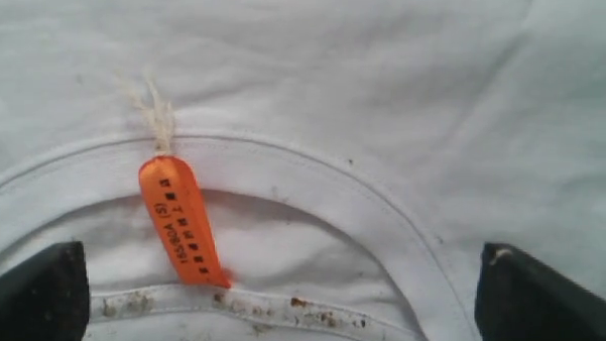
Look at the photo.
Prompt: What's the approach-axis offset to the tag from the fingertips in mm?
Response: 34

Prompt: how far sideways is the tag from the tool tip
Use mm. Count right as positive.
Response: -34

